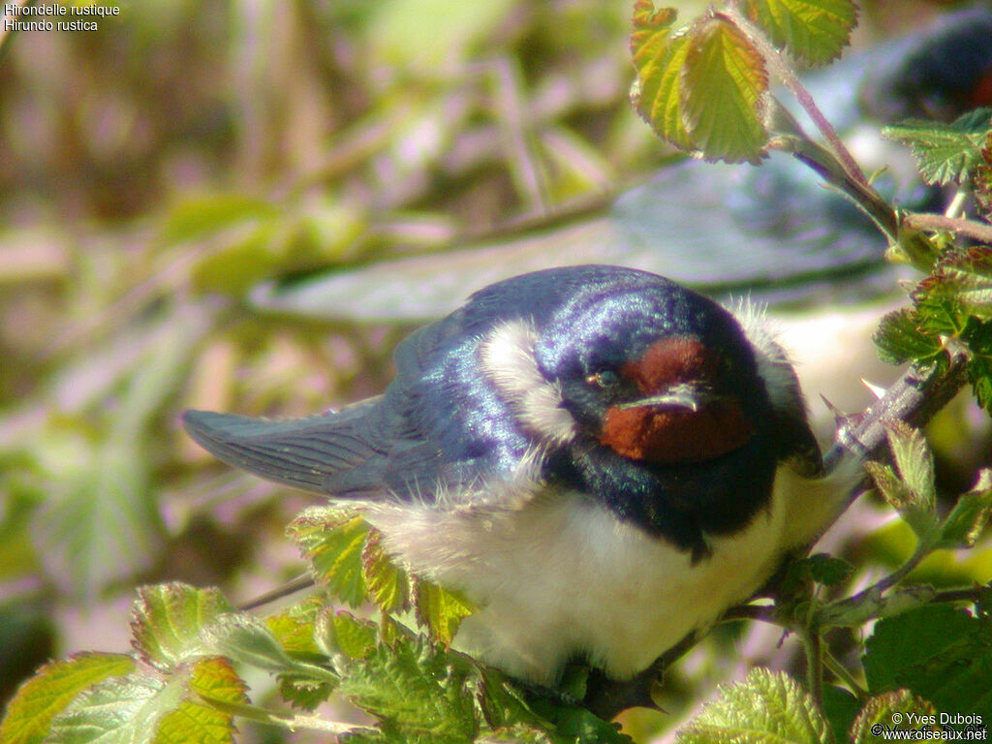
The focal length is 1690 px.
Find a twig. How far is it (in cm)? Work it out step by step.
Pixel: (797, 93)
Opposite edges: (730, 6), (869, 189)
Span in the image = sqrt((869 - 730)^2 + (189 - 6)^2) = 230 px
Actual span ≈ 2.8 cm
Distance from the camera = focal length * actual span / span in the image = 1690 * 2.8 / 230 = 20.6 cm
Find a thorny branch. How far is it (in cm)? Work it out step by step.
Pixel: (849, 443)
Opposite edges: (604, 716), (964, 354)
Span in the image = sqrt((964 - 604)^2 + (716 - 354)^2) = 511 px
Actual span ≈ 6.9 cm
Distance from the camera = focal length * actual span / span in the image = 1690 * 6.9 / 511 = 22.8 cm
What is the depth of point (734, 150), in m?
0.207
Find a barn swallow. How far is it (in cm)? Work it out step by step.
Pixel: (572, 463)
Opposite edges: (195, 439), (834, 479)
Span in the image = sqrt((834 - 195)^2 + (479 - 439)^2) = 640 px
Actual span ≈ 9.5 cm
Distance from the camera = focal length * actual span / span in the image = 1690 * 9.5 / 640 = 25.1 cm
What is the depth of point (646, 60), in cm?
20.9
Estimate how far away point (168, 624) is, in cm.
21.1
